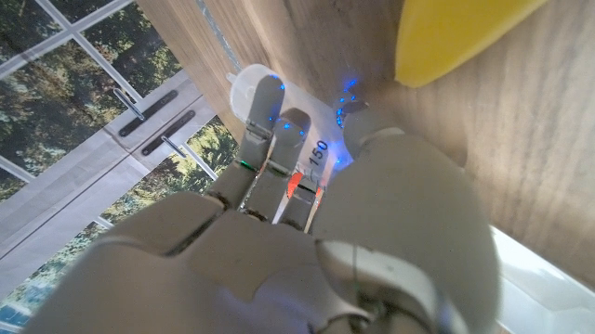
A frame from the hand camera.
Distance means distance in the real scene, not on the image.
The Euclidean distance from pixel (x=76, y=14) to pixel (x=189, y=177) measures 29.5 cm.
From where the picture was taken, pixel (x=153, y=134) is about 41.3 cm away.
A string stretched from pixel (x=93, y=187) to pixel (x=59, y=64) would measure 18.4 cm.
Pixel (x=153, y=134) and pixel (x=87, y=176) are 12.1 cm apart.
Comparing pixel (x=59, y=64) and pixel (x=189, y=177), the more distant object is pixel (x=189, y=177).
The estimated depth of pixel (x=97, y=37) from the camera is 34.3 cm.
